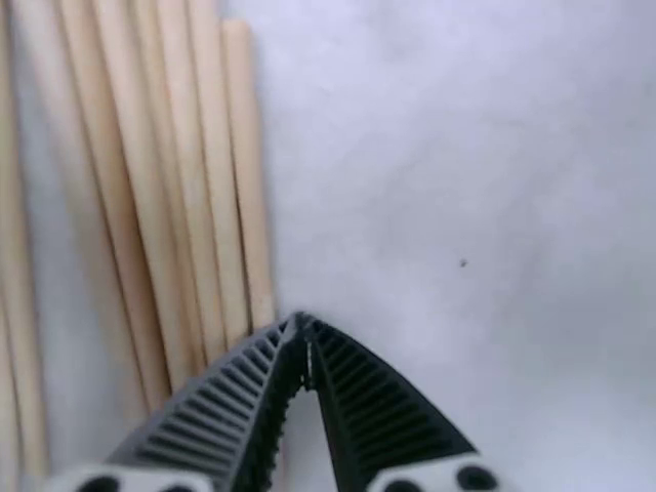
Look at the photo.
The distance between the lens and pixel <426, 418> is 3.6 in.
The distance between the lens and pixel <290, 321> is 5.1 in.
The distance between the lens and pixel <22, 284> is 4.9 in.
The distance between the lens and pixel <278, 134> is 4.6 in.
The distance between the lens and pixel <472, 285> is 5.2 in.
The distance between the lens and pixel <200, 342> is 5.4 in.
